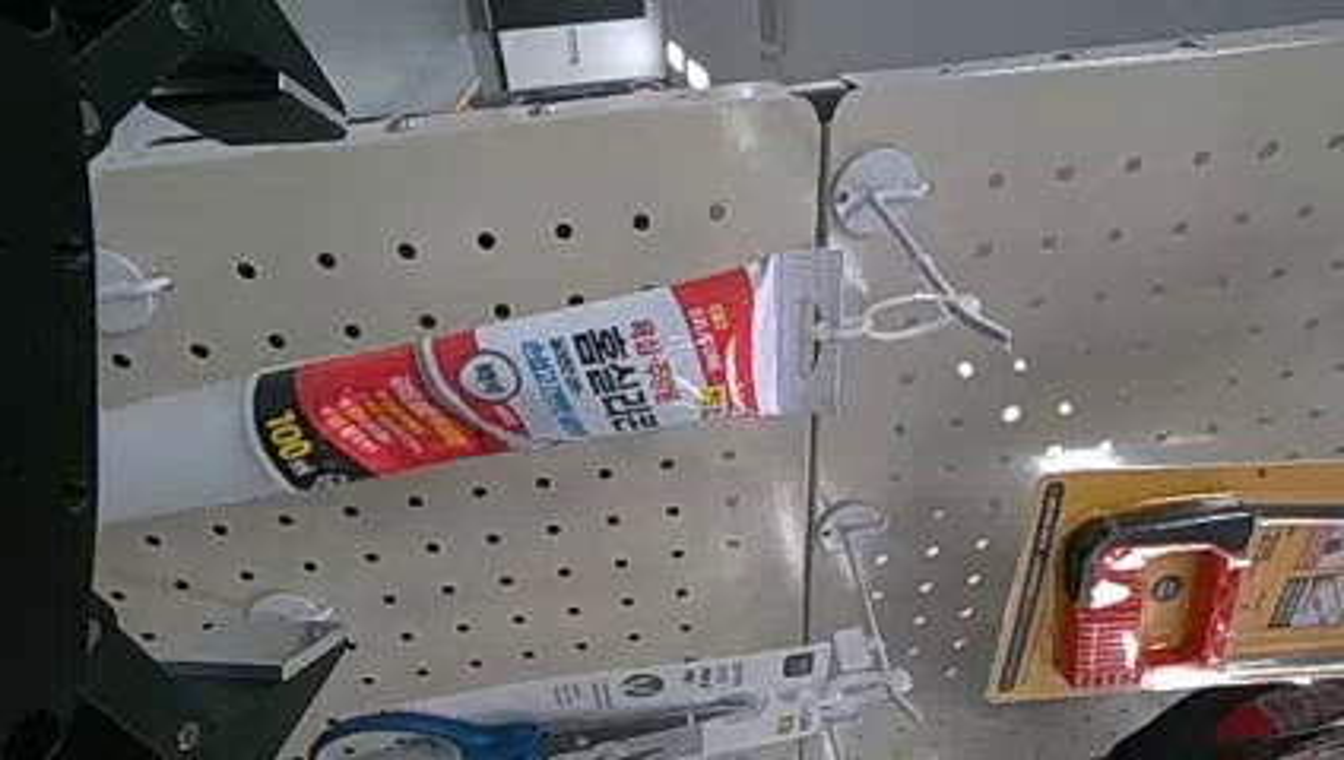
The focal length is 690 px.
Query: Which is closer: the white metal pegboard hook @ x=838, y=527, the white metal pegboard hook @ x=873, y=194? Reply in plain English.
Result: Weighing the white metal pegboard hook @ x=838, y=527 against the white metal pegboard hook @ x=873, y=194 for camera distance, the nearer is the white metal pegboard hook @ x=873, y=194.
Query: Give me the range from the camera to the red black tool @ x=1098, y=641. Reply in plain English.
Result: The estimated depth of the red black tool @ x=1098, y=641 from the camera is 28.8 cm.
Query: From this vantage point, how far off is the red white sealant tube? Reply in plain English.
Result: The range from the camera to the red white sealant tube is 17.9 cm.
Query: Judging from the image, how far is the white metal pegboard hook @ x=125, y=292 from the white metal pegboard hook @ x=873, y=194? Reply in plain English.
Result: Taking depth into account, the white metal pegboard hook @ x=125, y=292 and the white metal pegboard hook @ x=873, y=194 are 27.3 cm apart.
